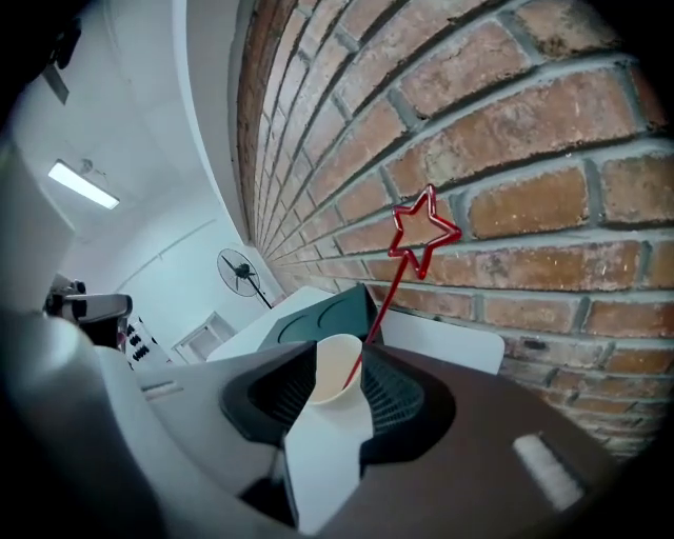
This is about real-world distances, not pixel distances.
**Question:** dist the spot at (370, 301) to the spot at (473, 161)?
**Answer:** About 25.9 cm.

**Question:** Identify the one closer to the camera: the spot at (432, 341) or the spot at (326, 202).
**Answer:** The spot at (432, 341).

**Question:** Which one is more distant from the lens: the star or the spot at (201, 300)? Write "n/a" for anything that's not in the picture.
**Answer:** The spot at (201, 300).

